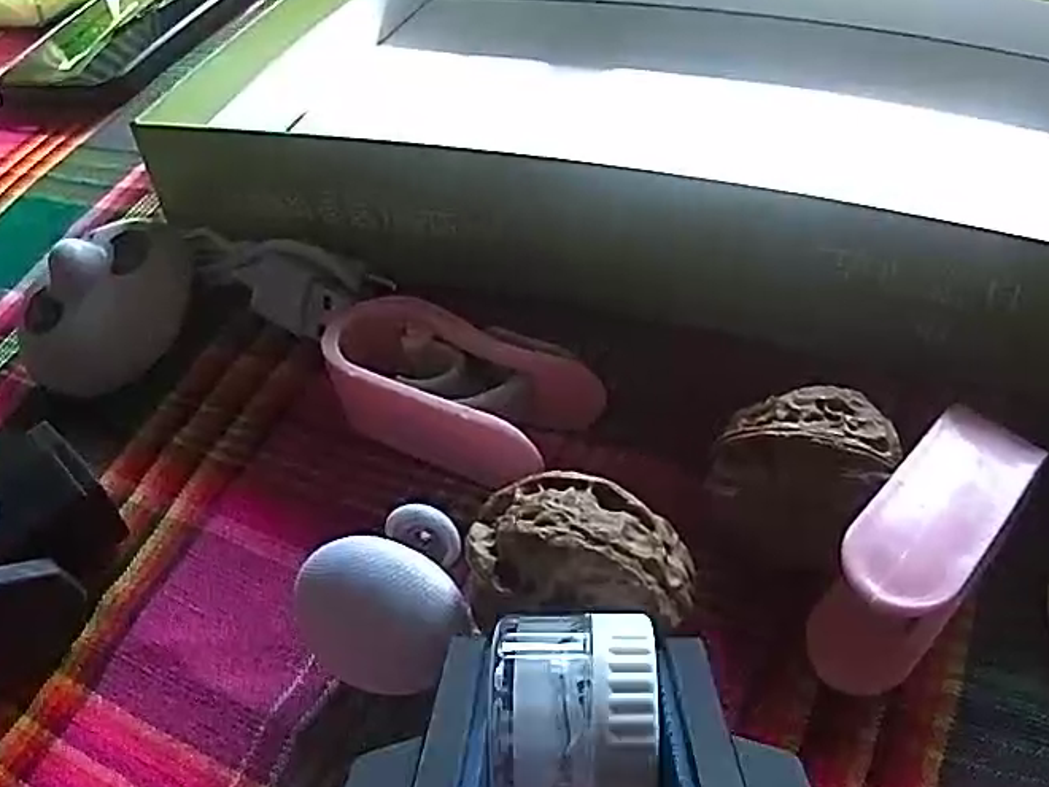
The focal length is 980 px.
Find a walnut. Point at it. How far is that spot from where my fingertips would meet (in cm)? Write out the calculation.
Where the fingertips would meet: pixel (571, 691), depth ≈ 12.9 cm
Walnut: pixel (579, 542), depth ≈ 12.6 cm
Forward = object depth - fingertip depth = 12.6 - 12.9 = -0.3 cm
Right of the fingertips ≈ 0.1 cm
Down from the fingertips ≈ -2.1 cm
Distance = √(forward² + right² + down²) = √((-0.3)² + 0.1² + (-2.1)²) = 2.1 cm
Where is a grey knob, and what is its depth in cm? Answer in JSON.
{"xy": [380, 611], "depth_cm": 13.1}
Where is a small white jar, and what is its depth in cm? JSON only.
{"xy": [579, 762], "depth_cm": 10.3}
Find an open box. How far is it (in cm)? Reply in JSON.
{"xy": [652, 245], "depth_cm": 17.3}
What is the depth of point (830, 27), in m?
0.269
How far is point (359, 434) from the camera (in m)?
0.179
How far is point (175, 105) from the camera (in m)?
0.208
